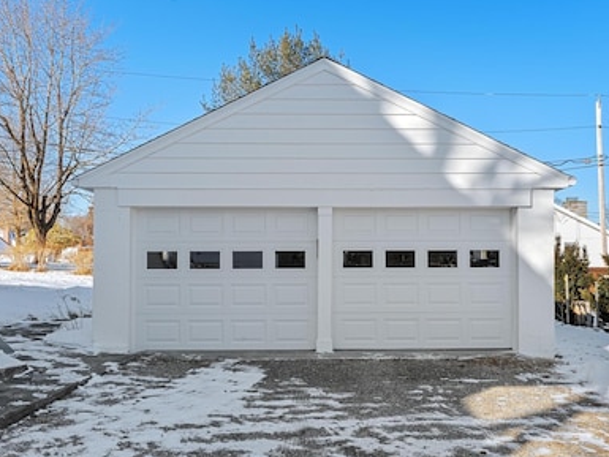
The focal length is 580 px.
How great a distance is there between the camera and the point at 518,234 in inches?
341

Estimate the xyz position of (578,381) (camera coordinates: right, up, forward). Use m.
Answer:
(3.47, -1.95, 7.14)

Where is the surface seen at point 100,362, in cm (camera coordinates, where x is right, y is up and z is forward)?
(-281, -186, 826)

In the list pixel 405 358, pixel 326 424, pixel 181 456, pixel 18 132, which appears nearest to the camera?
pixel 181 456

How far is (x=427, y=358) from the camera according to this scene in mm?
8434

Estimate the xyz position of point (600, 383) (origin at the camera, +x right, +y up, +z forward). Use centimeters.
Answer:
(361, -189, 684)

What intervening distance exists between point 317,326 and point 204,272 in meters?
1.92

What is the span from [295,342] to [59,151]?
18107 millimetres

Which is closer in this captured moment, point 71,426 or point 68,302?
point 71,426

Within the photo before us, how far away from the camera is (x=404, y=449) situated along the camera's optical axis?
180 inches

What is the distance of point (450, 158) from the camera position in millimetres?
8733

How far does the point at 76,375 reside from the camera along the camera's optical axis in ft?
24.2

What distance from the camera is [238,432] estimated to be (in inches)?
200

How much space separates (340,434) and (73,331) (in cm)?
712

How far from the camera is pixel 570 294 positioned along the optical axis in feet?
50.9

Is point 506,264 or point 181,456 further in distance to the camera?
point 506,264

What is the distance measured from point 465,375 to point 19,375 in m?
5.48

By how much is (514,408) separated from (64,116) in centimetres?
2221

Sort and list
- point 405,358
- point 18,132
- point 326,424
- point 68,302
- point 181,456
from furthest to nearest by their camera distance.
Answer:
point 18,132 > point 68,302 > point 405,358 > point 326,424 > point 181,456

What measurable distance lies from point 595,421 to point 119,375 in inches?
219

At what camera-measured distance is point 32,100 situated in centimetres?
2316

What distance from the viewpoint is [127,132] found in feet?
81.4

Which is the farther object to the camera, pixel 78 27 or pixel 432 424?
pixel 78 27
